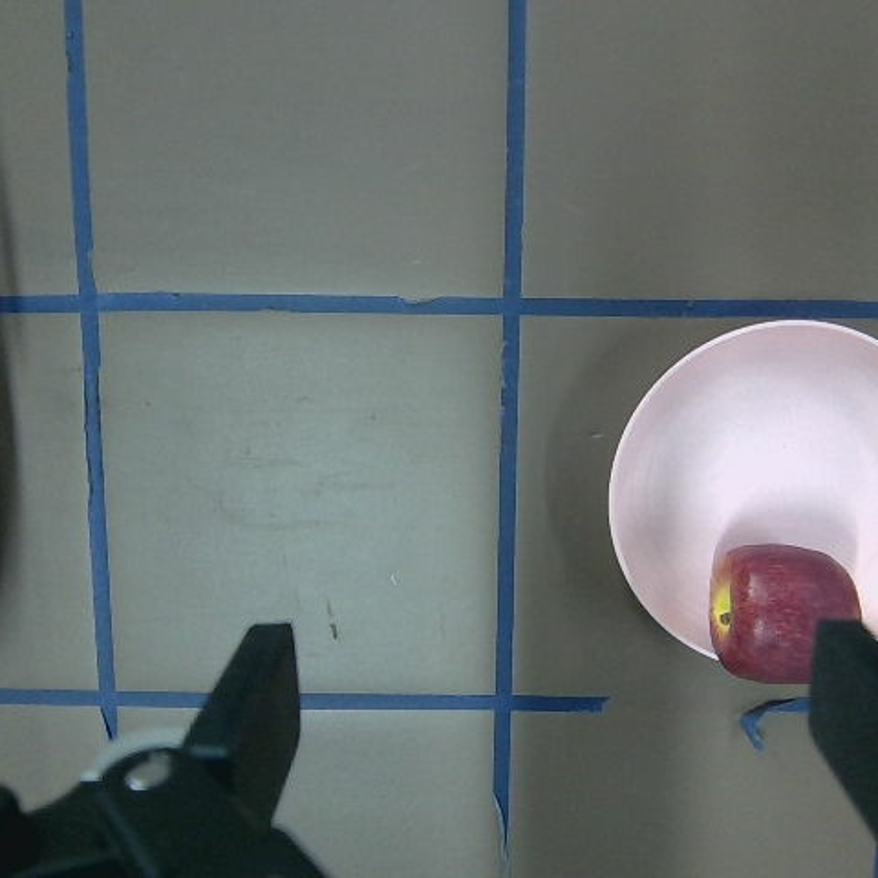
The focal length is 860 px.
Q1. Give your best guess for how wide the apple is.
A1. 3.0 inches

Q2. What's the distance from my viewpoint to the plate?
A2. 19.3 inches

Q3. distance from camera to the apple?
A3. 17.1 inches

